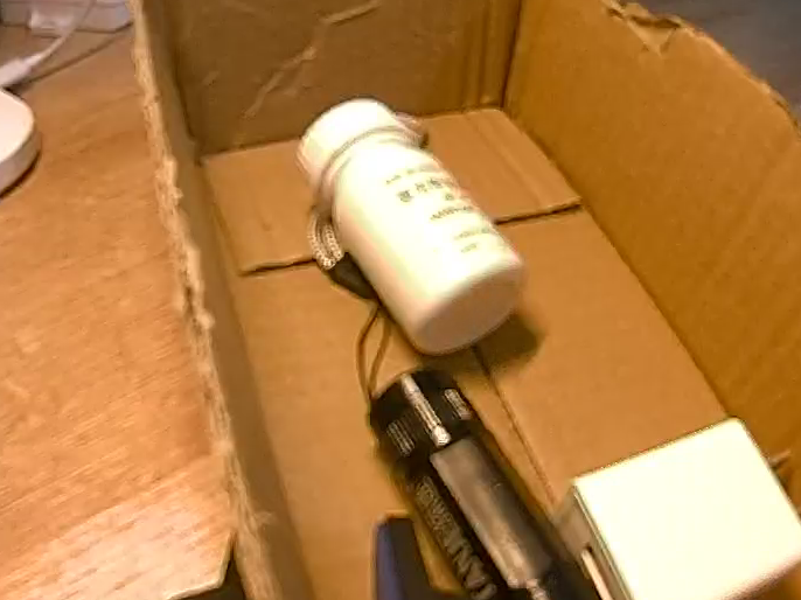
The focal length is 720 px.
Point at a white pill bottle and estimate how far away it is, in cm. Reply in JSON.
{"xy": [416, 225], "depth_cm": 15.3}
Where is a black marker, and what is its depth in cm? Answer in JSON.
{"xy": [497, 529], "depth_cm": 12.1}
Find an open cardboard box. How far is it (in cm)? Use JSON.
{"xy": [766, 260], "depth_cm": 13.6}
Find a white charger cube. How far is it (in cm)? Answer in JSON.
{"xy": [690, 535], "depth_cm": 11.3}
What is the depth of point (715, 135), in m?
0.142
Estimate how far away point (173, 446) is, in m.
0.150
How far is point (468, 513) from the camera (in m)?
0.125
